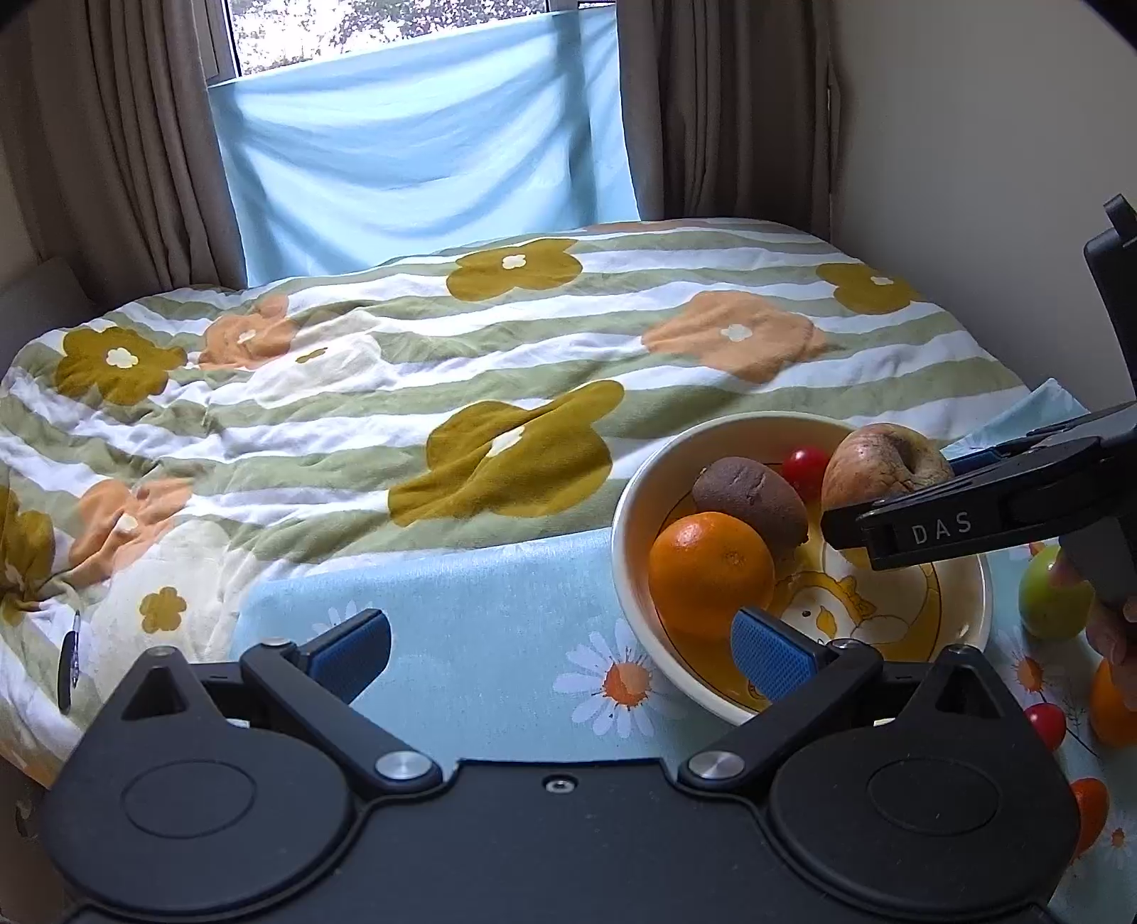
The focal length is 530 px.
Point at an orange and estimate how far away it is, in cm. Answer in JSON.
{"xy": [708, 566], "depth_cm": 21.3}
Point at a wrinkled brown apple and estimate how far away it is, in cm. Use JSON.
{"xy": [882, 460], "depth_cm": 20.1}
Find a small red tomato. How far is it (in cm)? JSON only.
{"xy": [803, 466], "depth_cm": 27.8}
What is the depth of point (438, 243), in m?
1.34
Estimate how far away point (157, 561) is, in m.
0.53
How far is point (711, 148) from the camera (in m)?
1.13
